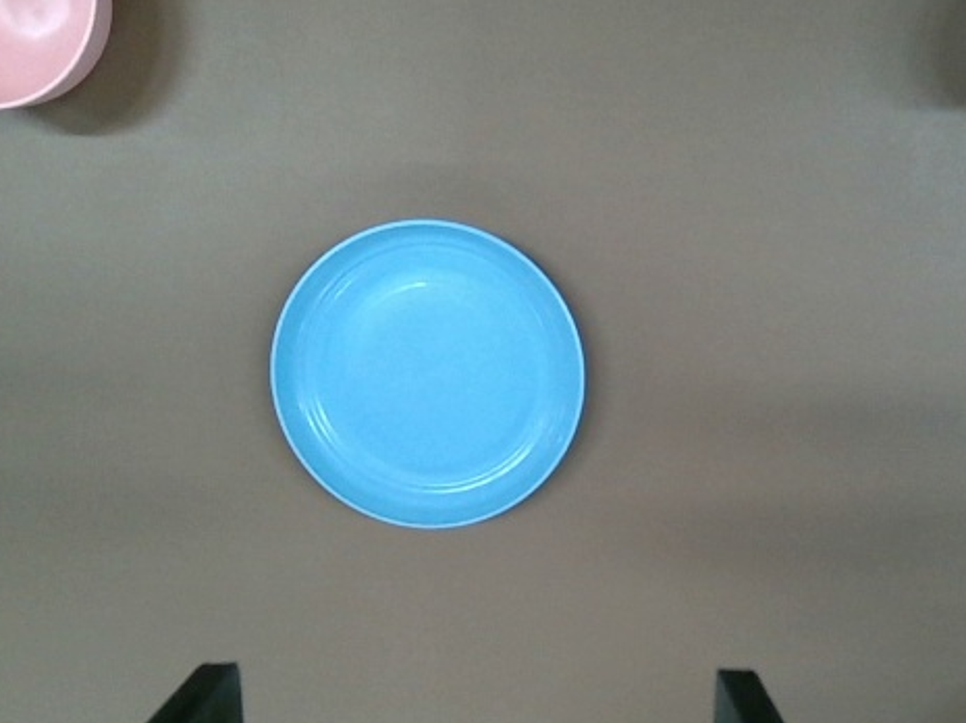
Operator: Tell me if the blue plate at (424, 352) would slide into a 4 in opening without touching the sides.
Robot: no
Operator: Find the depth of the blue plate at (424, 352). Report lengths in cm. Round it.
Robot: ~52 cm
